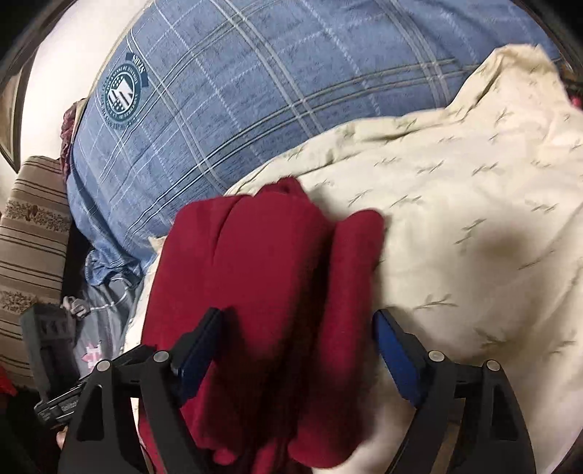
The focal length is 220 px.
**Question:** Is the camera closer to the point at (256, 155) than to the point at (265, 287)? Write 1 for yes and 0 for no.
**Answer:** 0

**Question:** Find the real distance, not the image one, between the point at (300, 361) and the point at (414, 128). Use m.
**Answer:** Around 0.232 metres.

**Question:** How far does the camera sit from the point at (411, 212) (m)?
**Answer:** Around 0.135 metres.

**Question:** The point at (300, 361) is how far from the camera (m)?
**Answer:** Around 0.104 metres.

